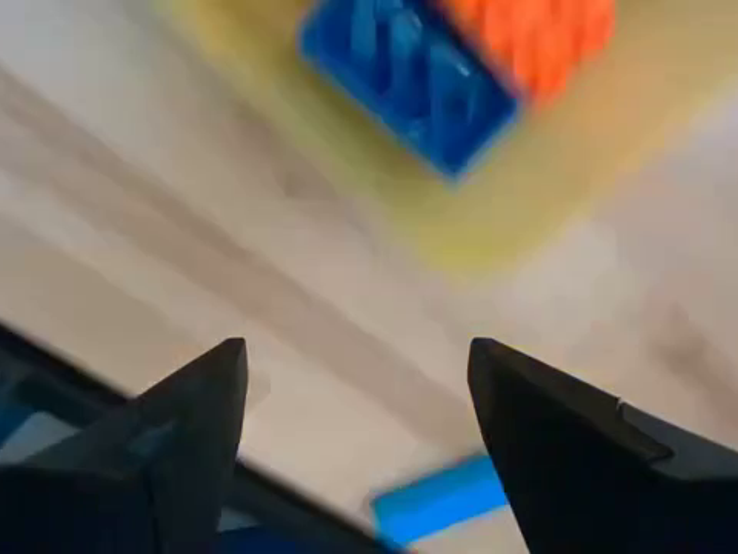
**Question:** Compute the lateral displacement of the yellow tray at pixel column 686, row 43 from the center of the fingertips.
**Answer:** right: 11 cm

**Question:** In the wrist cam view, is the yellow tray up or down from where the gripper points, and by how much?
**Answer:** up: 7 cm

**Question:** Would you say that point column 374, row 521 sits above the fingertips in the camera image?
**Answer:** no

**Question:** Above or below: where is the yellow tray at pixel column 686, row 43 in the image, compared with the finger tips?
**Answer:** above

